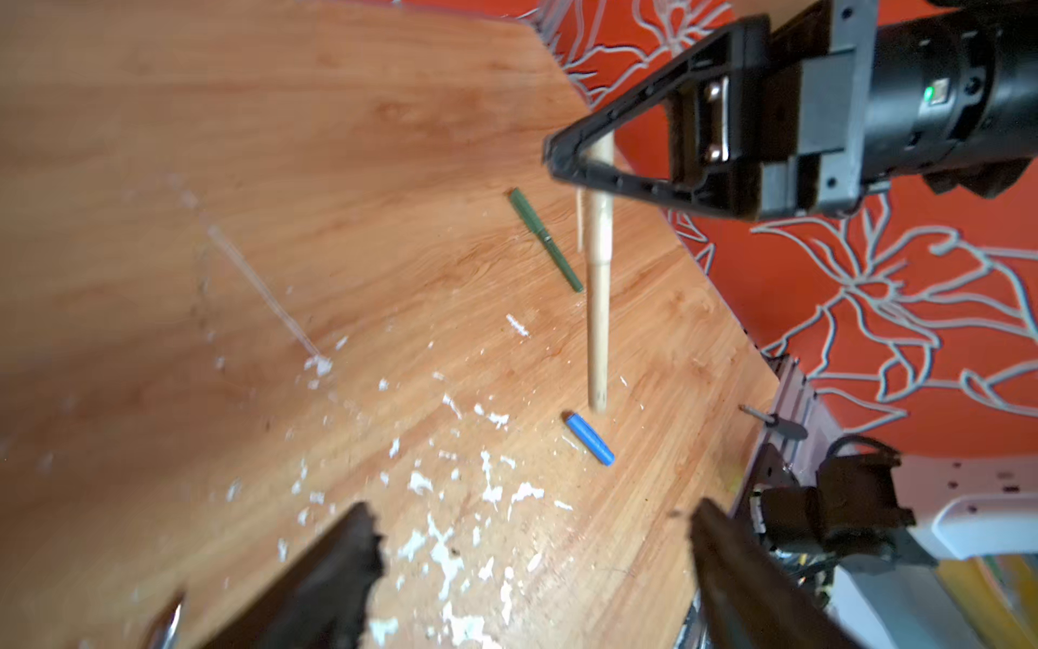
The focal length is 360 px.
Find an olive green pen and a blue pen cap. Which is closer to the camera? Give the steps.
Olive green pen: pixel (547, 240), depth ~ 42.7 cm
Blue pen cap: pixel (590, 438), depth ~ 34.4 cm
Compare the depths: 34.4 < 42.7
Closer: blue pen cap
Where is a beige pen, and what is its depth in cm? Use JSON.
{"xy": [598, 314], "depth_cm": 19.0}
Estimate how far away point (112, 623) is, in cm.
17.6
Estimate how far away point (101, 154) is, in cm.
24.9
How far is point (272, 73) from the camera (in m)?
0.340
